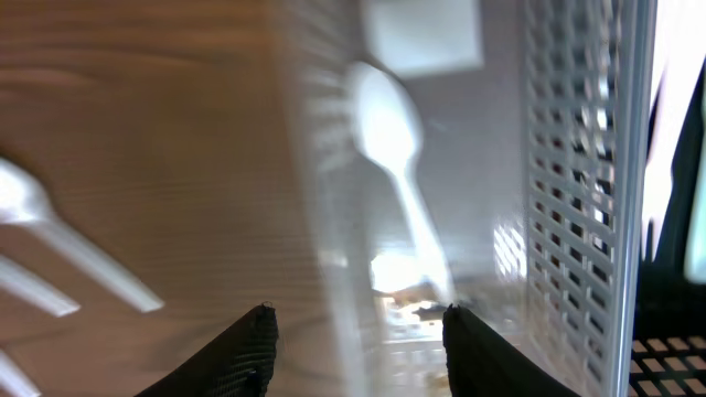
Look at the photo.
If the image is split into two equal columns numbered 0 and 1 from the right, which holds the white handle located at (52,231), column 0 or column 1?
Column 1

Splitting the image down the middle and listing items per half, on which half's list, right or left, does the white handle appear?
Left

